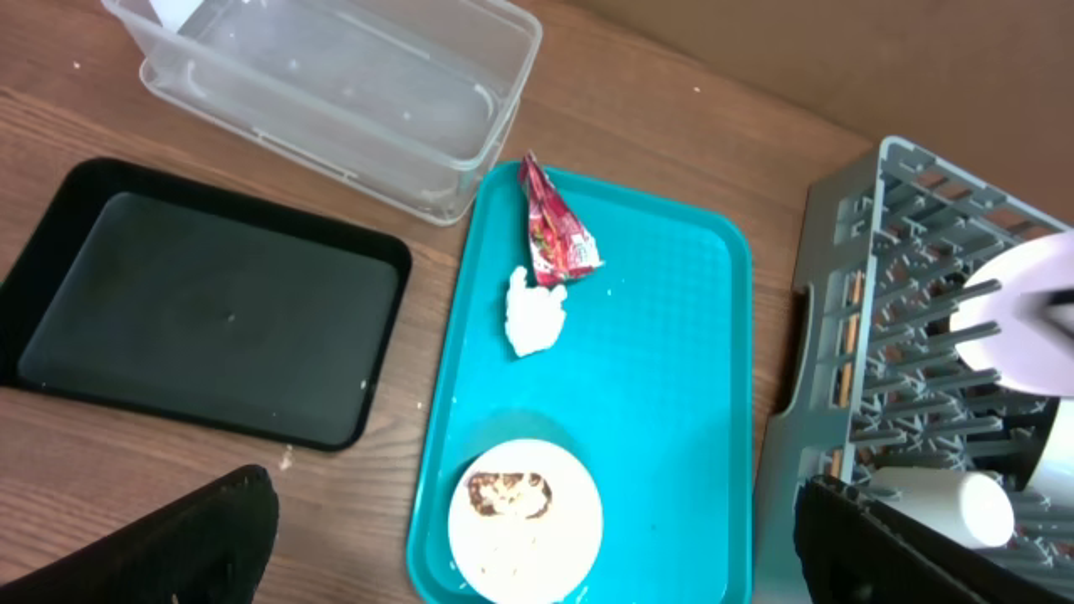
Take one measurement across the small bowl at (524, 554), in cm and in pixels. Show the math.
True span ≈ 12.3 cm
Opposite edges: (448, 521), (601, 521)
Apparent span = 601 - 448 = 153 px
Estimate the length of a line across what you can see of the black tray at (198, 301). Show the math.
True span ≈ 18.8 cm
Opposite edges: (167, 416), (228, 192)
Apparent span = sqrt((228 - 167)^2 + (416 - 192)^2) = 232 px
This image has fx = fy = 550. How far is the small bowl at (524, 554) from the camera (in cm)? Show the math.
Distance from the camera = focal length * true span / apparent span = 550 * 12.3 / 153 = 44.2 cm
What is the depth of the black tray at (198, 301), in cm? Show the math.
Distance from the camera = focal length * true span / apparent span = 550 * 18.8 / 232 = 44.6 cm
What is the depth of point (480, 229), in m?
0.53
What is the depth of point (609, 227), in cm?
57.4
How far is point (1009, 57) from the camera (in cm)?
57.7
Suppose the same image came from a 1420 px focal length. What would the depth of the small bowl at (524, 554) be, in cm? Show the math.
Distance from the camera = focal length * true span / apparent span = 1420 * 12.3 / 153 = 114.2 cm
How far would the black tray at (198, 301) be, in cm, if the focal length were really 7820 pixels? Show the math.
Distance from the camera = focal length * true span / apparent span = 7820 * 18.8 / 232 = 633.7 cm
